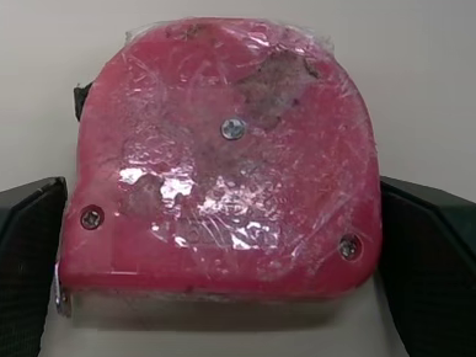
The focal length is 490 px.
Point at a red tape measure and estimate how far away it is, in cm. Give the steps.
Pixel: (224, 177)
Edges: (78, 153), (376, 162)
Span in pixels = √((376 - 78)² + (162 - 153)²) = 298 px
Real span ≈ 5.4 cm
Depth = focal length · real span / span in pixels = 490 · 5.4 / 298 = 8.9 cm
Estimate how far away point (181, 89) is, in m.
0.094
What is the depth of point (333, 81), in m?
0.093
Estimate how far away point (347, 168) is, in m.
0.085
